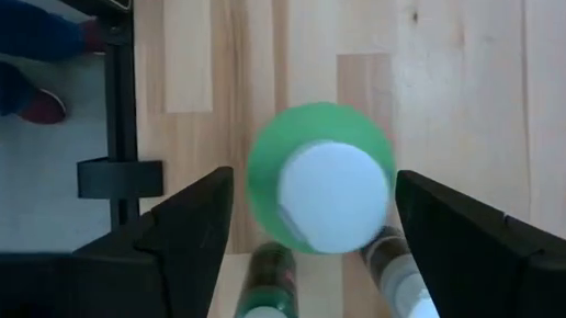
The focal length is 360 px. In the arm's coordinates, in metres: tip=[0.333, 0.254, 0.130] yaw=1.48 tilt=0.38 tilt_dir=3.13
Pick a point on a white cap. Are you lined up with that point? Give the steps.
White cap: pixel (332, 182)
Going straight down, the gripper lands at: (317, 183)
Error right in the image ≈ 0.002 m
Error up in the image ≈ 0.003 m
Image right, in the arm's axes = (cos(yaw), sin(yaw)) = (cos(1.48), sin(1.48)) = (0.091, 0.996)
Image up, in the arm's axes = (-sin(yaw), cos(yaw)) = (-0.996, 0.091)
Move = error right × image right + error up × image up = 0.002 × (0.091, 0.996) + 0.003 × (-0.996, 0.091) = (-0.003, 0.002) m
Goal = tip + move = (0.333, 0.254) + (-0.003, 0.002) = (0.330, 0.256) m
Distance to move = √((-0.003)² + 0.002²) = 0.004 m
Lined up (within 0.02 m)? 0.004 < 0.02, so yes
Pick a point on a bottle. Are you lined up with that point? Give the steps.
Bottle: pixel (267, 296)
Going straight down, the gripper lands at: (317, 183)
Error right in the image ≈ -0.021 m
Error up in the image ≈ -0.068 m
Image right, in the arm's axes = (cos(yaw), sin(yaw)) = (cos(1.48), sin(1.48)) = (0.091, 0.996)
Image up, in the arm's axes = (-sin(yaw), cos(yaw)) = (-0.996, 0.091)
Move = error right × image right + error up × image up = -0.021 × (0.091, 0.996) + (-0.068) × (-0.996, 0.091) = (0.066, -0.027) m
Goal = tip + move = (0.333, 0.254) + (0.066, -0.027) = (0.399, 0.227) m
Distance to move = √(0.066² + (-0.027)²) = 0.071 m
Lined up (within 0.02 m)? 0.071 ≥ 0.02, so no
